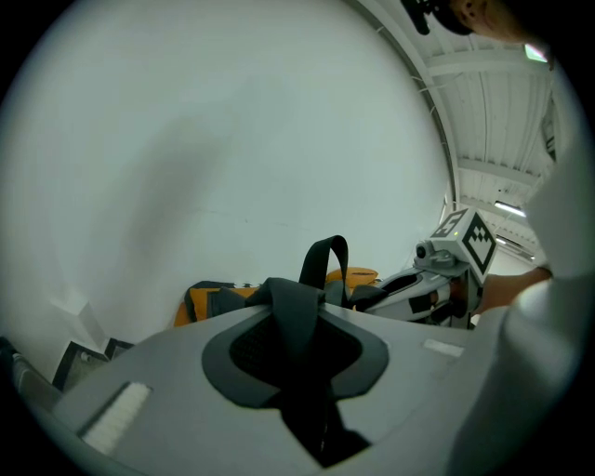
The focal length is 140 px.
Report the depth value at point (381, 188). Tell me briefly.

I'd say 822 millimetres.

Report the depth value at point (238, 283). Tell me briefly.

I'd say 565 millimetres.

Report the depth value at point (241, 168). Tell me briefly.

I'd say 449 millimetres.

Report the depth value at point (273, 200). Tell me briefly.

I'd say 539 millimetres.

